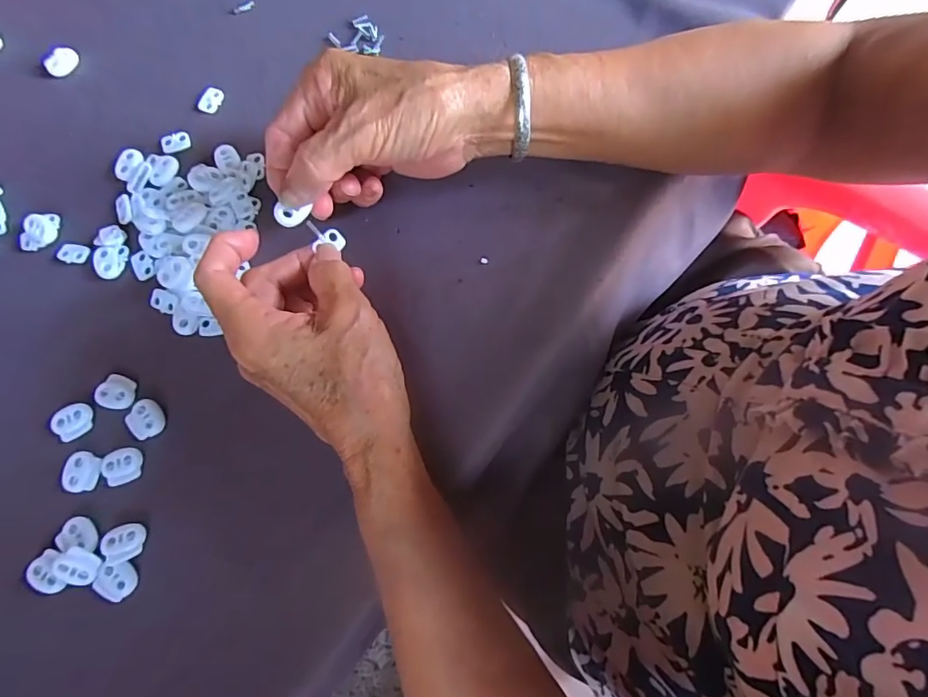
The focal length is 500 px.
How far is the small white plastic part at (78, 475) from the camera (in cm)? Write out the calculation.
Opposite edges: (80, 451), (80, 493)
Real size ≈ 2.4 cm
Apparent size = 493 - 451 = 42 px
Distance from the camera = focal length · real size / apparent size = 500 · 2.4 / 42 = 28.6 cm
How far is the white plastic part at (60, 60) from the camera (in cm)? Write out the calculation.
Opposite edges: (42, 62), (79, 62)
Real size ≈ 2.7 cm
Apparent size = 79 - 42 = 37 px
Distance from the camera = focal length · real size / apparent size = 500 · 2.7 / 37 = 36.5 cm
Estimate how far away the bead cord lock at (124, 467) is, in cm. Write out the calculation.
Opposite edges: (100, 465), (143, 465)
Real size ≈ 2.4 cm
Apparent size = 143 - 100 = 43 px
Distance from the camera = focal length · real size / apparent size = 500 · 2.4 / 43 = 27.9 cm
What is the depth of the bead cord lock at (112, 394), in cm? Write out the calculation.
Opposite edges: (93, 392), (136, 391)
Real size ≈ 2.5 cm
Apparent size = √((136 - 93)² + (392 - 391)²) = 43 px
Distance from the camera = focal length · real size / apparent size = 500 · 2.5 / 43 = 29.1 cm
